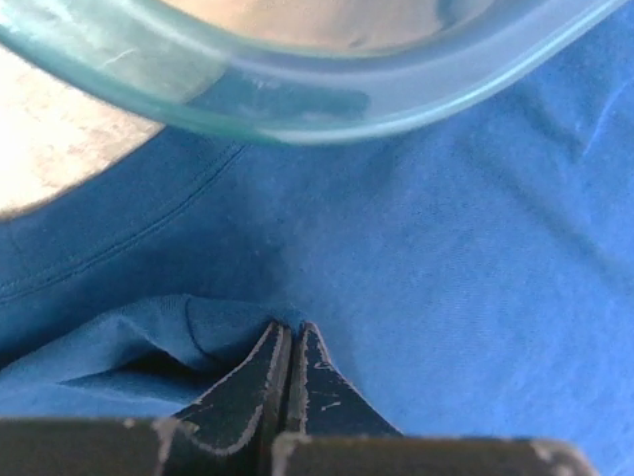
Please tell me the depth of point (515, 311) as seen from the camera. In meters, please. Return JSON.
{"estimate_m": 0.266}

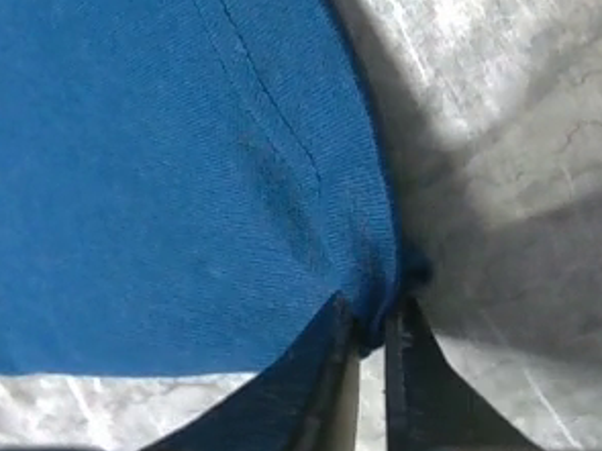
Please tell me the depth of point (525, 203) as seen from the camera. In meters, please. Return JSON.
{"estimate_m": 0.123}

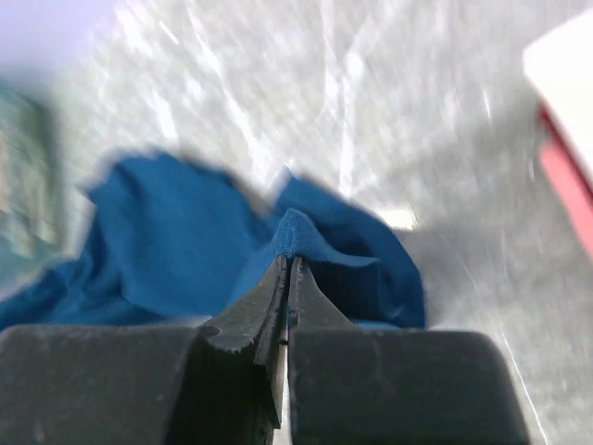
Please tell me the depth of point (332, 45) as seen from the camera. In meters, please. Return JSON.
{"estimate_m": 0.373}

